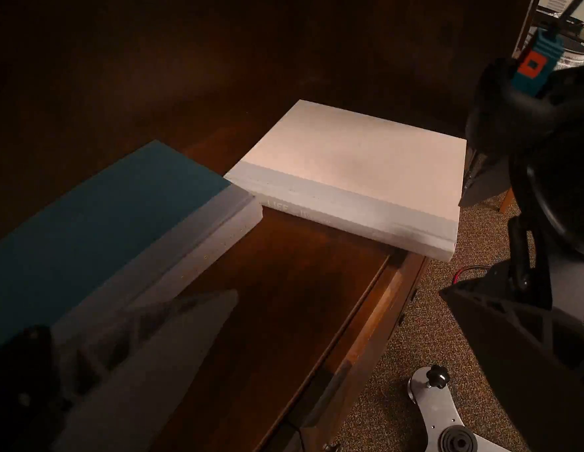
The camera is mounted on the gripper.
A string stretched from the shelf at (284, 313) to the white book at (344, 176) would measure 0.157 meters.
Relative to the camera, the shelf at (284, 313) sits at a depth of 0.259 meters.
As for the blue book at (87, 226) and the spot at (260, 434), the farther away is the blue book at (87, 226).
Seen from the camera, the white book at (344, 176) lies at a depth of 0.336 meters.
The spot at (544, 394) is at a depth of 0.059 meters.
The spot at (312, 203) has a depth from the camera of 0.314 meters.
